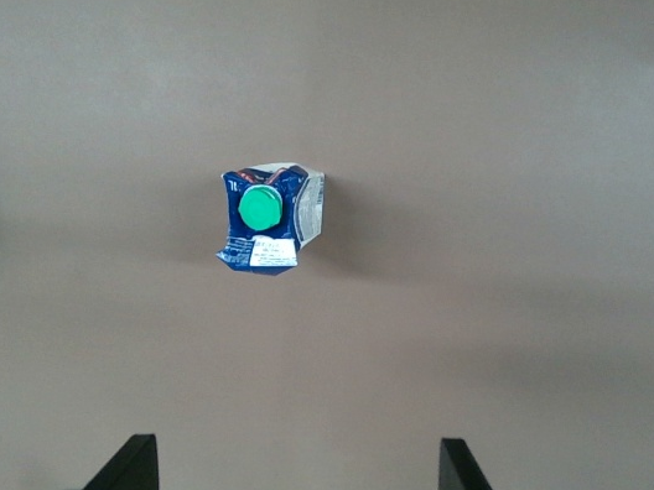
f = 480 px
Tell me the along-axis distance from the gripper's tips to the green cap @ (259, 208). About 0.206 m
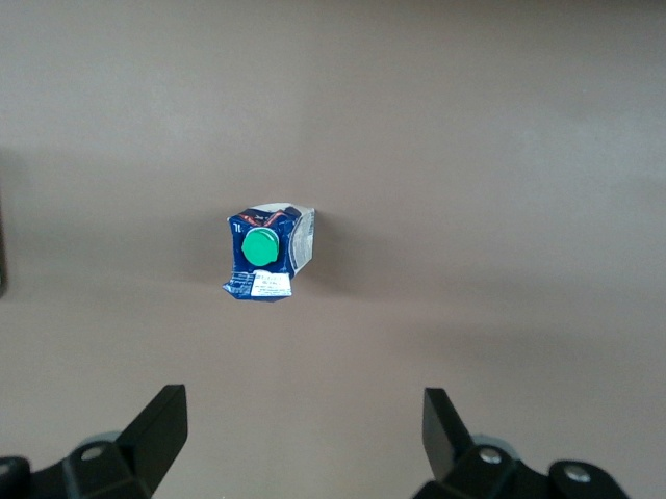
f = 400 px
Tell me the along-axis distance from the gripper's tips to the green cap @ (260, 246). About 0.197 m
